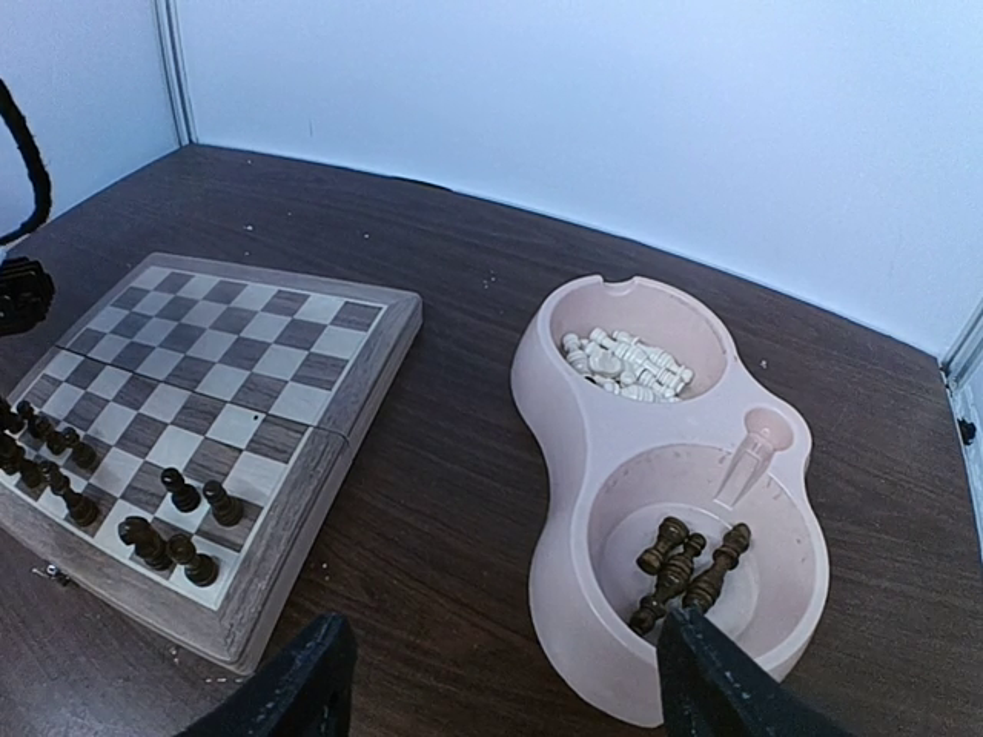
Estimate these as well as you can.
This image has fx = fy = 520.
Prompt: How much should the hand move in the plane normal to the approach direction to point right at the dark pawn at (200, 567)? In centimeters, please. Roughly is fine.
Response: Left 15 cm, down 9 cm.

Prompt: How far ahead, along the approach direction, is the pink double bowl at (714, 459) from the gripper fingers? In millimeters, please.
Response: 164 mm.

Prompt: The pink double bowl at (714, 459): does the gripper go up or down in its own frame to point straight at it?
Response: Down.

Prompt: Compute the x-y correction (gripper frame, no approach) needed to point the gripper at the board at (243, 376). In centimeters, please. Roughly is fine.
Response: Left 17 cm, down 5 cm.

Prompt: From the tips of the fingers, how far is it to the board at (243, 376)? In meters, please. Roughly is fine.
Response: 0.28 m.

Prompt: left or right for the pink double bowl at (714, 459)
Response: Right.

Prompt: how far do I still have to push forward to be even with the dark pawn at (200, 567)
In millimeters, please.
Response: 91 mm.

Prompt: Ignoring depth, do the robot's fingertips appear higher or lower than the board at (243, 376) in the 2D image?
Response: Lower.

